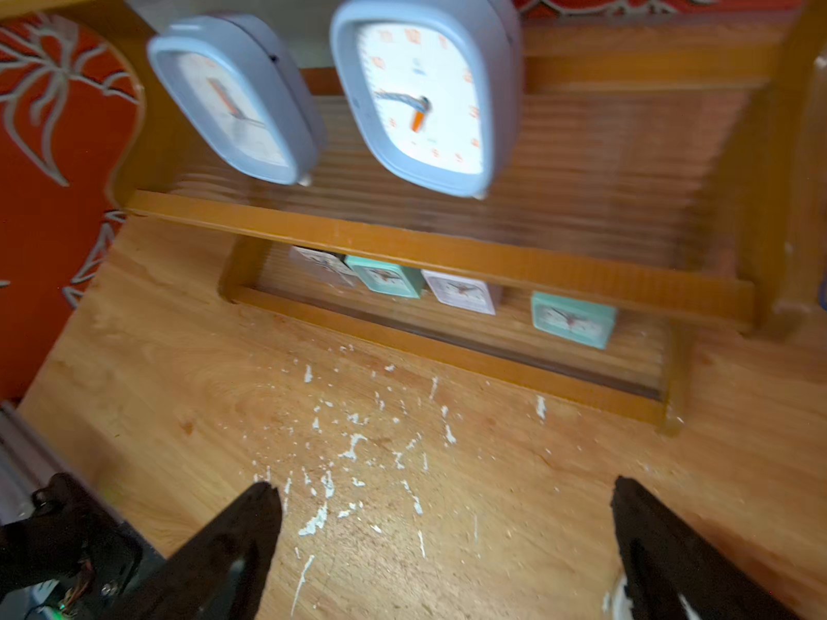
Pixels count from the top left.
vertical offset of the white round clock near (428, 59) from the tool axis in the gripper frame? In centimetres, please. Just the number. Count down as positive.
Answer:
-11
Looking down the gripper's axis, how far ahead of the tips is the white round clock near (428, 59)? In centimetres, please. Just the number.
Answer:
13
